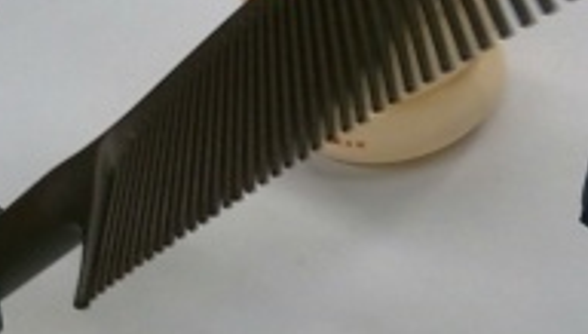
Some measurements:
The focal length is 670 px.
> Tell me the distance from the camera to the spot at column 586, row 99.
Roughly 29.4 cm from the viewpoint.
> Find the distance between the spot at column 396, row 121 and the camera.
Roughly 27.1 cm.
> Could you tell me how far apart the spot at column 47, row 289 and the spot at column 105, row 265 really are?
Approximately 17.7 cm.
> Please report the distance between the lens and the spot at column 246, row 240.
Estimated at 27.7 cm.
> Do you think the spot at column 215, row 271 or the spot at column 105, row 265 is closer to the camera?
The spot at column 105, row 265 is closer.
